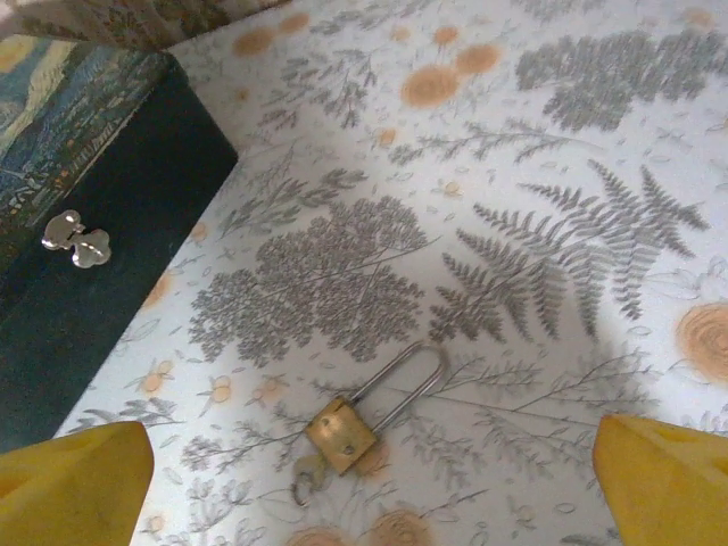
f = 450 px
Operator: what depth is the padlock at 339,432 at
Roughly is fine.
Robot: Around 22 cm.
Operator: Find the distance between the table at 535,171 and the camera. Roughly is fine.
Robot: Around 27 cm.
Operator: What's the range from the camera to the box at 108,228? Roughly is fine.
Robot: Around 25 cm.
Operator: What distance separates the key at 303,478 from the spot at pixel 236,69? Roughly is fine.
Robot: Around 33 cm.
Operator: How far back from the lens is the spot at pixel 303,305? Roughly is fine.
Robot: Around 26 cm.
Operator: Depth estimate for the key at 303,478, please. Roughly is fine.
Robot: Around 22 cm.
